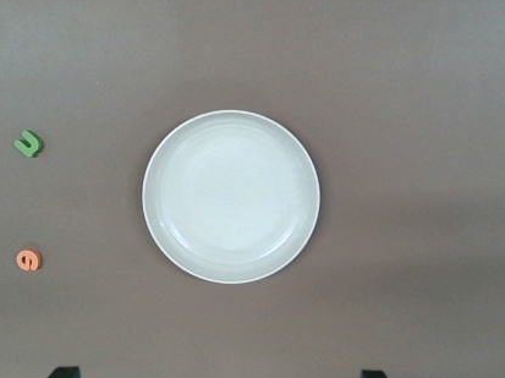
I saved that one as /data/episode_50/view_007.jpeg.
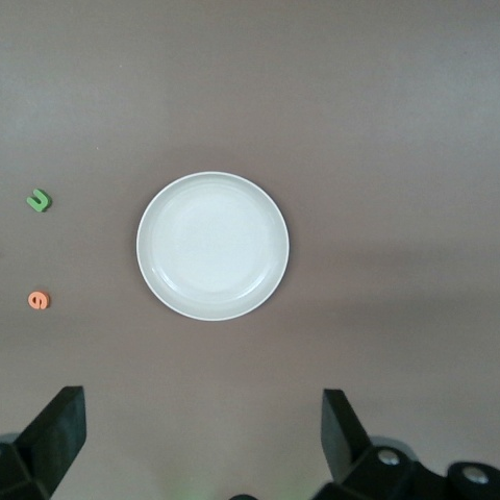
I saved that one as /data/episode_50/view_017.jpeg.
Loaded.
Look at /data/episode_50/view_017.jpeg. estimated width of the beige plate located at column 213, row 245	20.0 cm
